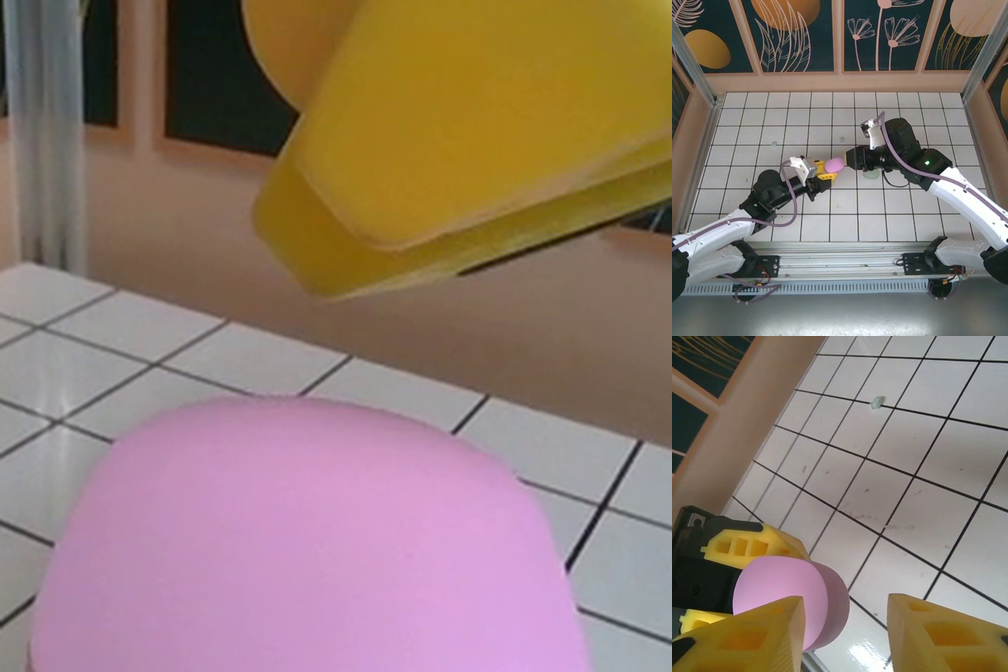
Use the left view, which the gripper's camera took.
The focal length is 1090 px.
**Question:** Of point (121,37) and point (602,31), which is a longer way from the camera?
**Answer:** point (121,37)

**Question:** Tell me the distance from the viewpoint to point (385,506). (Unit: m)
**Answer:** approximately 0.082 m

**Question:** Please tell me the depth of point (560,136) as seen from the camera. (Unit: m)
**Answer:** approximately 0.097 m

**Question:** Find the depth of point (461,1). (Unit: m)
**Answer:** approximately 0.096 m

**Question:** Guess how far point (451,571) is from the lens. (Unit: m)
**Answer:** approximately 0.076 m

